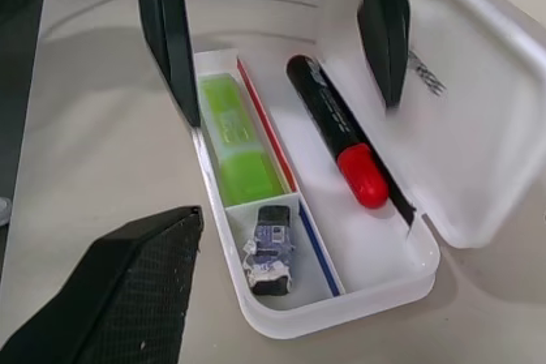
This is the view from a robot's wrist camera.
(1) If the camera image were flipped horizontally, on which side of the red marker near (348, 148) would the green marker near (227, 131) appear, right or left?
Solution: right
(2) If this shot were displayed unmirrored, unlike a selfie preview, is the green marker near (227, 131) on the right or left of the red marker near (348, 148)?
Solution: left
